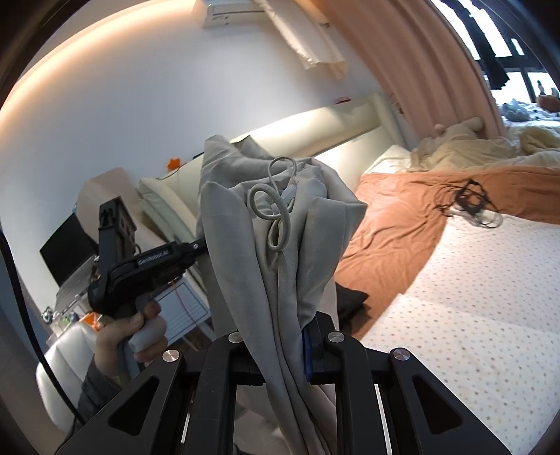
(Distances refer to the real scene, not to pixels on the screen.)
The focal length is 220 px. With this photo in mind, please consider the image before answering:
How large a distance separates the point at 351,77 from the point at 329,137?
812 millimetres

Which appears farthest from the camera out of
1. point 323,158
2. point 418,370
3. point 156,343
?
point 323,158

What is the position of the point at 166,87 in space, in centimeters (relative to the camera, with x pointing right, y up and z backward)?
(-58.0, 76.8, -75.8)

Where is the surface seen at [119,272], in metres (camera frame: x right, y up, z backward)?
(-0.175, -0.034, -0.182)

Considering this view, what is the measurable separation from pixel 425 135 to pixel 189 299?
6.042 ft

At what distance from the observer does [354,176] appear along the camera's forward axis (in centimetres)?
118.1

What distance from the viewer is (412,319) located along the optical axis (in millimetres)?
427

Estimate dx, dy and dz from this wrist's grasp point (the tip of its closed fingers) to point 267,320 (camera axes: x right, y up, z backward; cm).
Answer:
(-0.8, 0.2, 4.1)

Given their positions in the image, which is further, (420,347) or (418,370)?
(420,347)

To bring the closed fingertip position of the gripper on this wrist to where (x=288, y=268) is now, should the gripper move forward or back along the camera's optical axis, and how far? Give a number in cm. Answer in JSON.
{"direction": "back", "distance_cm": 3.2}

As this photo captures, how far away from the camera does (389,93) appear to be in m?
1.261

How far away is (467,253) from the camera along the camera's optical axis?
0.485 metres

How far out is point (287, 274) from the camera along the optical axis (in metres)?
0.097

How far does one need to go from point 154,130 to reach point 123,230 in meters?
0.857

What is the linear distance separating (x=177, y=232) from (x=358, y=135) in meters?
1.267

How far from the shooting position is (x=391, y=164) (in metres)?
1.139

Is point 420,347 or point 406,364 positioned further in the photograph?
point 420,347

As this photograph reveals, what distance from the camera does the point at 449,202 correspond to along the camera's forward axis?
650 millimetres

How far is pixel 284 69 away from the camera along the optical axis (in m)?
1.043

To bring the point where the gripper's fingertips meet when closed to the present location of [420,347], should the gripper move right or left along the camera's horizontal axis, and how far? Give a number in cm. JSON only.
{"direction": "right", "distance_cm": 29.3}

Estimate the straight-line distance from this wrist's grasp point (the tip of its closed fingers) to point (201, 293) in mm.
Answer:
607

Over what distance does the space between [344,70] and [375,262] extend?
4.740 ft

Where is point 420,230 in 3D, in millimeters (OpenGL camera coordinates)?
(528, 39, -703)

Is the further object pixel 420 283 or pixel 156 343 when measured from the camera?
pixel 420 283

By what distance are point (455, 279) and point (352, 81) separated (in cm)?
164.7

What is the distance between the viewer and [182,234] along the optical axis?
73.7 centimetres

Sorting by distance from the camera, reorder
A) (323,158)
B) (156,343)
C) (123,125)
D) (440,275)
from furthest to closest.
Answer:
(323,158)
(123,125)
(440,275)
(156,343)
